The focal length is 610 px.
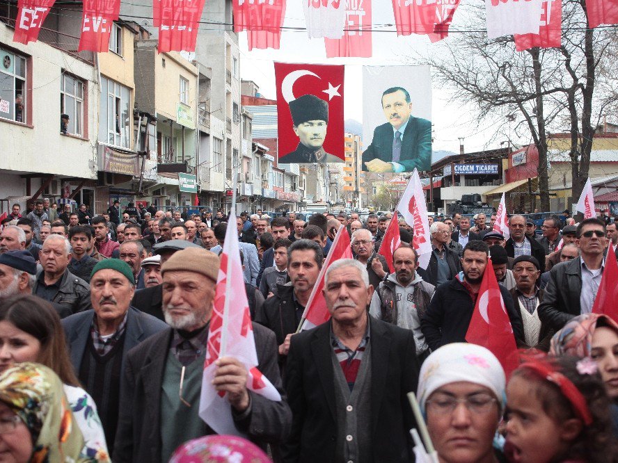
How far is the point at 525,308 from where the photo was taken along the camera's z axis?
5841mm

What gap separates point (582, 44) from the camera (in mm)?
20012

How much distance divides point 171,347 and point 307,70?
32.1ft

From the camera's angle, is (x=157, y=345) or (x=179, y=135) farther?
(x=179, y=135)

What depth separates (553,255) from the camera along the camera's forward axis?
333 inches

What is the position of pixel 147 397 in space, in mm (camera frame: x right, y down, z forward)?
(-790, 814, 2986)

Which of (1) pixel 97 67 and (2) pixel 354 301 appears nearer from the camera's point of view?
(2) pixel 354 301

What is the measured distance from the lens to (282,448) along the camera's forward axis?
340cm

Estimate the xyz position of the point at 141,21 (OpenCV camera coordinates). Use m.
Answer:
(-9.28, -11.63, 33.90)

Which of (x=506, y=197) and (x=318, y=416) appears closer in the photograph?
(x=318, y=416)

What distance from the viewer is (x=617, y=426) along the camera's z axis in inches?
86.3

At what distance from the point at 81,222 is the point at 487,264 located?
14.7 m

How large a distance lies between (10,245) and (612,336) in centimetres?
670

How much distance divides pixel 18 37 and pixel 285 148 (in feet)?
18.1

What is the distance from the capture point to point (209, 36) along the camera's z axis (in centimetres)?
4291

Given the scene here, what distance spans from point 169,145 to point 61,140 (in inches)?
572

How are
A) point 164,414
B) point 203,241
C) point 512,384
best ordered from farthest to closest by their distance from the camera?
point 203,241 > point 164,414 > point 512,384

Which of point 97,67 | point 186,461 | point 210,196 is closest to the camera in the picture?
point 186,461

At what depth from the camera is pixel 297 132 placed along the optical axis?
12010mm

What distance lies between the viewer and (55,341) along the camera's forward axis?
2912 millimetres

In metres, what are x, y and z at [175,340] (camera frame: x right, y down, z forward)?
(-0.69, 0.57, 3.16)

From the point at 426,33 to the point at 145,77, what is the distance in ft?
67.2

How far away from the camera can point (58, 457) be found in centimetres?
223
